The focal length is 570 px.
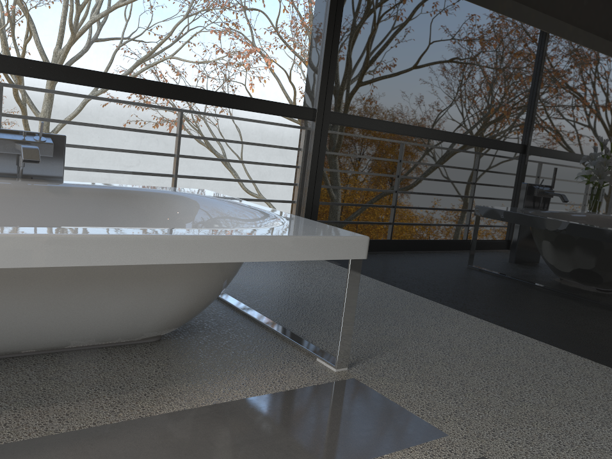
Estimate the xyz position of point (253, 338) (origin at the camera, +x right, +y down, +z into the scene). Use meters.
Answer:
(-0.22, 0.45, 2.32)

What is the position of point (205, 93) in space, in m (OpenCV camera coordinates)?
(-0.64, -0.87, 3.61)

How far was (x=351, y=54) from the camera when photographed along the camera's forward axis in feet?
12.9

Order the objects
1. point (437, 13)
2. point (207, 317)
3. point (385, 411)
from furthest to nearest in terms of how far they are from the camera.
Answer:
1. point (437, 13)
2. point (207, 317)
3. point (385, 411)

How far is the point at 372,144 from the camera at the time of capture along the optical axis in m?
3.74

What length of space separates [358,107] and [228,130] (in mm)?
2074

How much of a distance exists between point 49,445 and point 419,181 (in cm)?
254

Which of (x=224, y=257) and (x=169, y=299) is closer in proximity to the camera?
(x=224, y=257)

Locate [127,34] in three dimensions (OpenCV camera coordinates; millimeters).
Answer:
(-1566, -1715, 4938)

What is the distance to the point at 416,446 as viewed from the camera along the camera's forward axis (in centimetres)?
161

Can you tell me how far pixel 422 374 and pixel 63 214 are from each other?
1657mm

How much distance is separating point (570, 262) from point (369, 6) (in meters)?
2.15

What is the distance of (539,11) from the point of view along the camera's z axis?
9.17 ft

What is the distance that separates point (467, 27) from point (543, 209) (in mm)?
1115

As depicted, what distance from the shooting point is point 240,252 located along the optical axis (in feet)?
5.71

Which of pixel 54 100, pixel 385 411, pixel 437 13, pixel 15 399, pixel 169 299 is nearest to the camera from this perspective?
pixel 15 399

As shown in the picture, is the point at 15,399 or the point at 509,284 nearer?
the point at 15,399

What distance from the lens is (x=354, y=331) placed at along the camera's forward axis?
8.43 ft

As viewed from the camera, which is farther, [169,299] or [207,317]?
[207,317]

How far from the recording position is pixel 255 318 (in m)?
2.53

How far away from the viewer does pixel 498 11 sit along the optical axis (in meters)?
2.98

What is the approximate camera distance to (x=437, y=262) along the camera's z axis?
10.8 ft

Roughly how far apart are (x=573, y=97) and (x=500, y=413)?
1.56m
